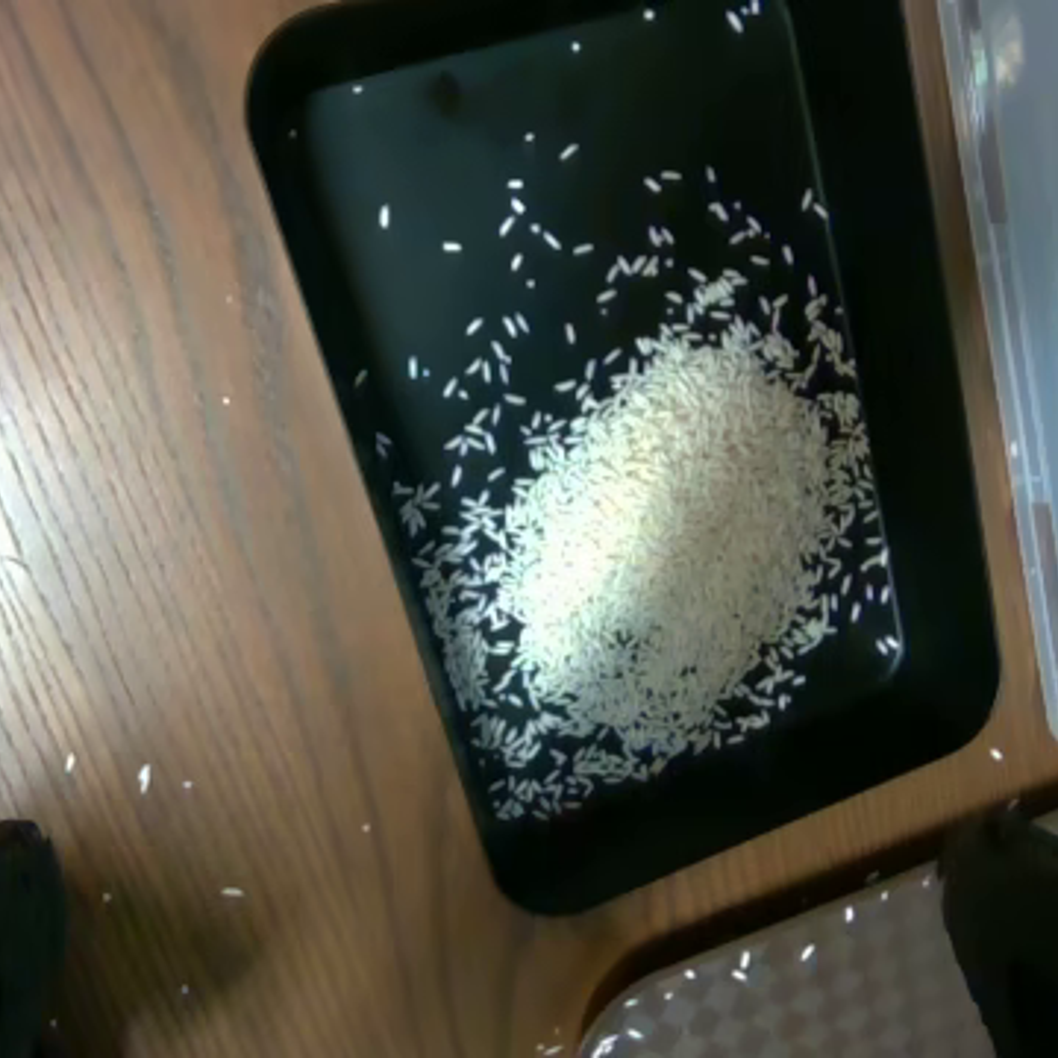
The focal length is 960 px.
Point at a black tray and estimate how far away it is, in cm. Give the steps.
Position in the image: (407, 89)
Edge pixels: (368, 485), (940, 298)
Size in pixels = √((940 - 368)² + (485 - 298)²) = 602 px
Actual size ≈ 18.9 cm
Distance = focal length × actual size / size in pixels = 960 × 18.9 / 602 = 30.1 cm
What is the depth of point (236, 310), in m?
0.282
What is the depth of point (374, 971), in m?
0.340
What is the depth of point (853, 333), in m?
0.325
